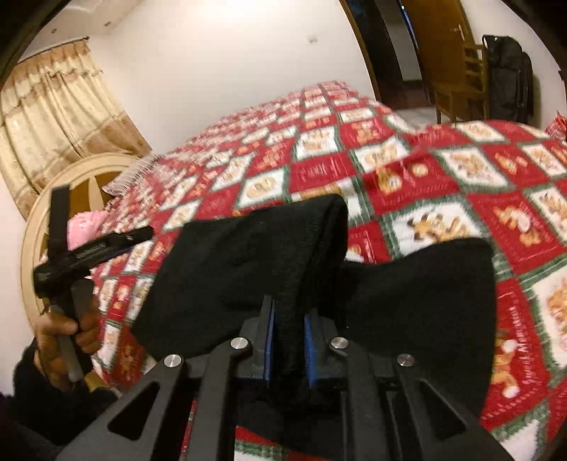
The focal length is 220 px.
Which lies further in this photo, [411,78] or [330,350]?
[411,78]

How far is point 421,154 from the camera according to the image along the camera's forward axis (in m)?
0.20

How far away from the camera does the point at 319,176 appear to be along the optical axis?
0.29 meters

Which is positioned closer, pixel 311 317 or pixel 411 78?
pixel 311 317

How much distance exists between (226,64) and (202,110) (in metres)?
0.56

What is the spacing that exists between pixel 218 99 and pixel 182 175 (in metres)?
1.76

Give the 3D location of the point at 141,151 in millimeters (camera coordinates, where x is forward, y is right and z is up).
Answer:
(1741, -1491, 959)

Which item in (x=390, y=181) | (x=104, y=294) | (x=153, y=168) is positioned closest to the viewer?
(x=390, y=181)

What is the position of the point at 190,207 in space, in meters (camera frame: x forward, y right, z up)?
(0.416, -0.197, 0.076)

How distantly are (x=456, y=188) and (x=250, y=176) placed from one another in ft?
1.10

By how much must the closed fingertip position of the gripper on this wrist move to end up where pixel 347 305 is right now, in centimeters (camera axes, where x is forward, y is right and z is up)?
(0.7, 3.9, -0.4)

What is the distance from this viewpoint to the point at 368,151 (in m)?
0.29

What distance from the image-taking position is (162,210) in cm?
48.9

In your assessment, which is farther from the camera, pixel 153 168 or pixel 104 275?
pixel 153 168

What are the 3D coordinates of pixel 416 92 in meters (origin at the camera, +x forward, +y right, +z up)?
(2.437, 2.143, 2.502)

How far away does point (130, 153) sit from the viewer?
1616 mm

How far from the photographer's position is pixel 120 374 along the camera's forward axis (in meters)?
0.20

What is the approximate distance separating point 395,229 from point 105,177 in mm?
2100

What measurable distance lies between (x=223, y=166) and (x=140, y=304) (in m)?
0.38

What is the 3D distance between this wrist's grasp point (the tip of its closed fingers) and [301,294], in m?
0.02

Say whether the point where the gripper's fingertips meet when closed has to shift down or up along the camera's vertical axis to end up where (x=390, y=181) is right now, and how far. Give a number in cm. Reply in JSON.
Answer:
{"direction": "up", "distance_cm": 10.6}

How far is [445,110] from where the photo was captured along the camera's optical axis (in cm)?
111.5

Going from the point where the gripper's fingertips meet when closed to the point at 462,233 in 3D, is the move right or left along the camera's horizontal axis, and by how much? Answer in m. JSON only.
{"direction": "right", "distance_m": 0.135}

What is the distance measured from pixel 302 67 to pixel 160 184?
185.9 centimetres

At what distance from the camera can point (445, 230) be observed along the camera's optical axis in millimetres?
137

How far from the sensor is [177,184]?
1.919 ft

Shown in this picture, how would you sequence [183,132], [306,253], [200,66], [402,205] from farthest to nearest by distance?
[183,132] → [200,66] → [402,205] → [306,253]
